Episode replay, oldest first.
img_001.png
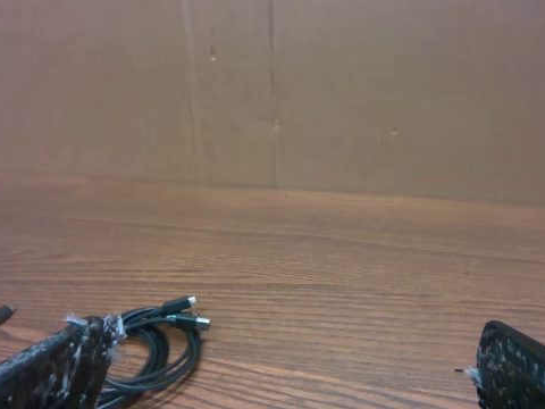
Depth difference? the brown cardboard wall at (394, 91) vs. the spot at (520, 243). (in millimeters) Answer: 92
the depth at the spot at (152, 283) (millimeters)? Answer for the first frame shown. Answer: 430
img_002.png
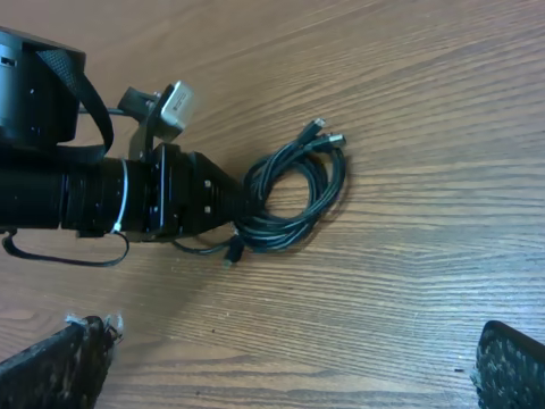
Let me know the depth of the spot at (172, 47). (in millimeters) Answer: 633
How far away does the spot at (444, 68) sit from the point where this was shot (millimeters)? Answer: 319
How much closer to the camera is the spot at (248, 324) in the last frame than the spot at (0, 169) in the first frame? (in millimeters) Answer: 485
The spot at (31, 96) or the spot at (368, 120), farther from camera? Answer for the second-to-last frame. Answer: spot at (31, 96)
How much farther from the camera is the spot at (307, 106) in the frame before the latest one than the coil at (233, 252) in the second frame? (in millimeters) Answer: 237
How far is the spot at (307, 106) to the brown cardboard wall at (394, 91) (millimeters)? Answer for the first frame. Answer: 138
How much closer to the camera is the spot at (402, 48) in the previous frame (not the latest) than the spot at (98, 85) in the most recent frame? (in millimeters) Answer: 215
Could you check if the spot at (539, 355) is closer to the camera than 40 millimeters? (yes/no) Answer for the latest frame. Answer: No
